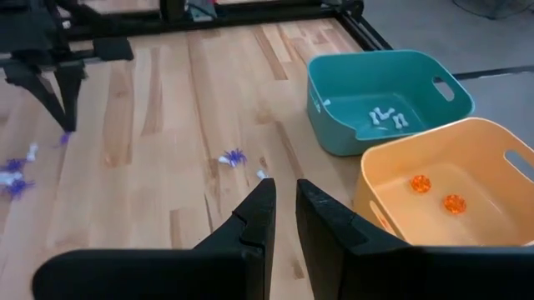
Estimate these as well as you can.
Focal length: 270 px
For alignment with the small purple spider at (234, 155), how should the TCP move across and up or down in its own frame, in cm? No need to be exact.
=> 5 to the left, then 9 down
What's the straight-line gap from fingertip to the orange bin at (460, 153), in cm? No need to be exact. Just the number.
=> 35
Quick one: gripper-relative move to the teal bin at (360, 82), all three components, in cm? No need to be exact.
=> 15 to the right, then 0 up, then 36 forward
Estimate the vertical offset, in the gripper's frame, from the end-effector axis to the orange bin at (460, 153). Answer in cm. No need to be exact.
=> 8 down
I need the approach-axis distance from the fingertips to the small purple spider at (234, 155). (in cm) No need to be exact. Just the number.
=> 25
